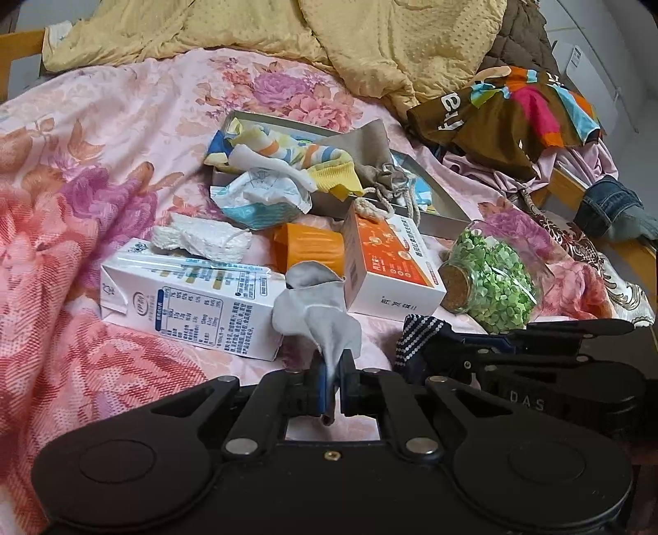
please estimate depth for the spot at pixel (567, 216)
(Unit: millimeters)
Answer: Looks like 503 mm.
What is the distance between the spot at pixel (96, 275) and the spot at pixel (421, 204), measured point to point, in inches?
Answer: I get 13.9 in.
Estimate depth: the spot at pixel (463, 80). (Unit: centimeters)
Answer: Close to 63.3 cm.
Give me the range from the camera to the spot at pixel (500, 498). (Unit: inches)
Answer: Estimated at 1.5 in.
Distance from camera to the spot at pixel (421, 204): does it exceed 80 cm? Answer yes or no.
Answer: no
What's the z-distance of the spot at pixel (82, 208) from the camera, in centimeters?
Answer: Depth: 16.1 cm.
